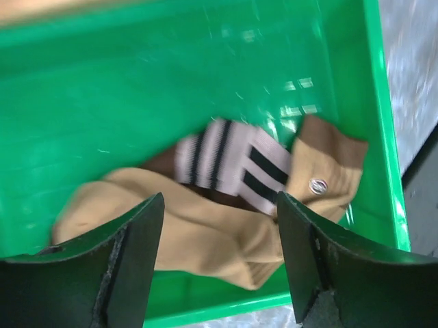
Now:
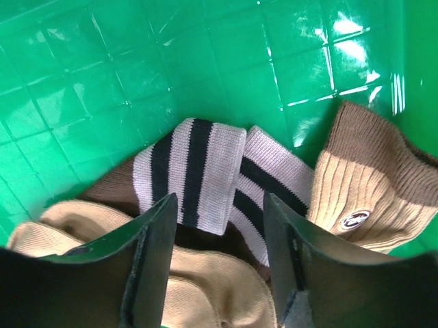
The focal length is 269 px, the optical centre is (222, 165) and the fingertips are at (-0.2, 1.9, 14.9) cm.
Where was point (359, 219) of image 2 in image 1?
[321, 187]
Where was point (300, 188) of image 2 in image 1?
[283, 165]
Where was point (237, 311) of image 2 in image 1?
[246, 239]
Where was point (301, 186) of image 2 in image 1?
[283, 164]
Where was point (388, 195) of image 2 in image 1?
[335, 169]
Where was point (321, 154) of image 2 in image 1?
[295, 144]
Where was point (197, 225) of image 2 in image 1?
[218, 187]
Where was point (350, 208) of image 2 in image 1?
[313, 177]
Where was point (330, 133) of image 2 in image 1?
[301, 132]
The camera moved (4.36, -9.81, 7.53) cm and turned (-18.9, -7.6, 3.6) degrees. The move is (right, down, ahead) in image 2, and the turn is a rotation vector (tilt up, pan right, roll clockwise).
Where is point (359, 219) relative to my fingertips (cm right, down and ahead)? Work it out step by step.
Same point in image 1: (321, 187)
Lens distortion: small
Without the rotation = (321, 187) rotated by (18.9, 7.6, -3.6) degrees = (367, 87)
Parallax in y = 87 − 219 = -132 px
Pixels from centre = 87 − 165 = -78 px
Depth = (focal length × move down − pixels from centre × move ahead) ÷ parallax = (269 × (-9.81) − (-78) × 7.53) ÷ (-132) = (-2638.89 − (-587.34)) ÷ (-132) = -2051.55 ÷ (-132) = 15.5 cm
Right of the camera = (x − centre x) × depth ÷ focal length = (359 − 222) × 15.5 ÷ 269 = 7.9 cm
Down from the camera = (y − centre y) × depth ÷ focal length = (219 − 165) × 15.5 ÷ 269 = 3.1 cm
Offset = (right, down, depth) − fingertips = (7.9, 3.1, 15.5) − (-0.2, 1.9, 14.9) = (8.1, 1.2, 0.6) cm
Would the fingertips close on that exact spot? no
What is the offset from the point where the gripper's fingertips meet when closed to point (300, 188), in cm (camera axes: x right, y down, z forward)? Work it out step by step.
Same point in image 1: (283, 165)
Lens distortion: small
Without the rotation = (283, 165) rotated by (18.9, 7.6, -3.6) degrees = (324, 65)
Parallax in y = 65 − 188 = -123 px
Pixels from centre = 65 − 165 = -100 px
Depth = (focal length × move down − pixels from centre × move ahead) ÷ parallax = (269 × (-9.81) − (-100) × 7.53) ÷ (-123) = (-2638.89 − (-753)) ÷ (-123) = -1885.89 ÷ (-123) = 15.3 cm
Right of the camera = (x − centre x) × depth ÷ focal length = (300 − 222) × 15.3 ÷ 269 = 4.4 cm
Down from the camera = (y − centre y) × depth ÷ focal length = (188 − 165) × 15.3 ÷ 269 = 1.3 cm
Offset = (right, down, depth) − fingertips = (4.4, 1.3, 15.3) − (-0.2, 1.9, 14.9) = (4.6, -0.6, 0.4) cm
Would the fingertips close on that exact spot? maybe
